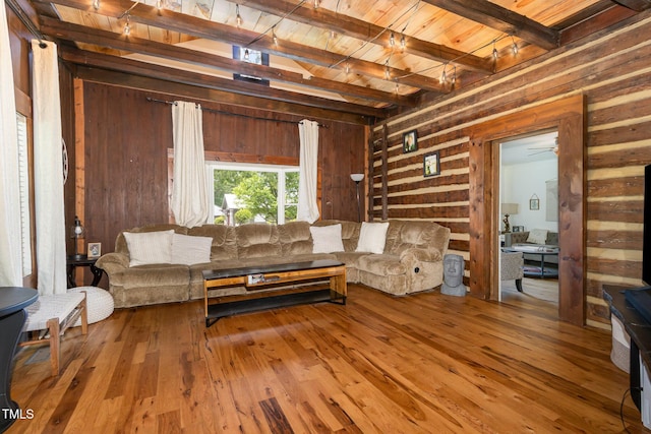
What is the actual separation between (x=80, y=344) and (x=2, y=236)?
3.58ft

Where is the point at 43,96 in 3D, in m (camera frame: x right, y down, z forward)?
(-2.61, -1.12, 2.85)

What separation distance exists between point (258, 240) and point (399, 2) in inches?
135

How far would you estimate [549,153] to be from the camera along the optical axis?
22.9 feet

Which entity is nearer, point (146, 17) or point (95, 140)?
point (146, 17)

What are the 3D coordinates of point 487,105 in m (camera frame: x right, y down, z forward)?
(2.03, -1.40, 3.85)

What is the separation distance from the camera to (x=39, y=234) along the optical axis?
110 inches

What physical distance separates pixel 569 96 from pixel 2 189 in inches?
185

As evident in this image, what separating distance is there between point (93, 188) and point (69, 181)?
0.35 m

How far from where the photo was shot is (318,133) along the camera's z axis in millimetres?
5586

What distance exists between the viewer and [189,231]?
14.1 feet

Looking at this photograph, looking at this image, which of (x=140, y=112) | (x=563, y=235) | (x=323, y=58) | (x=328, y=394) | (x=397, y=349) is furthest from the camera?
(x=140, y=112)

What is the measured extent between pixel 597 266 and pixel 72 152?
5.92m

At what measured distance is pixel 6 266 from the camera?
1998 millimetres

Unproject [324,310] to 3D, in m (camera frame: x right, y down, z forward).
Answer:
(-0.01, 1.04, 3.42)

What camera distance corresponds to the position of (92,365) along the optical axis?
2.21 m

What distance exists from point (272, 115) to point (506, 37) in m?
3.42

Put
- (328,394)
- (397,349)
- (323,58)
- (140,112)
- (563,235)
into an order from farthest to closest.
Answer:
(140,112) → (323,58) → (563,235) → (397,349) → (328,394)

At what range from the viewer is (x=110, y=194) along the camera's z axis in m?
4.21

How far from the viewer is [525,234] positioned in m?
6.86

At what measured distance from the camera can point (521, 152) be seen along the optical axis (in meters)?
6.75

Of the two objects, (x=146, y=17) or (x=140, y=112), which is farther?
(x=140, y=112)
